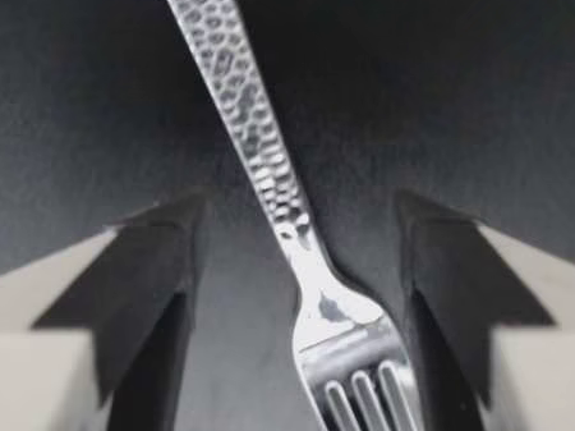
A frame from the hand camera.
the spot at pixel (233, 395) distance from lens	19 centimetres.
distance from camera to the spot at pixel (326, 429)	20 centimetres.
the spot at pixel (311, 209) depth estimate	18 centimetres.
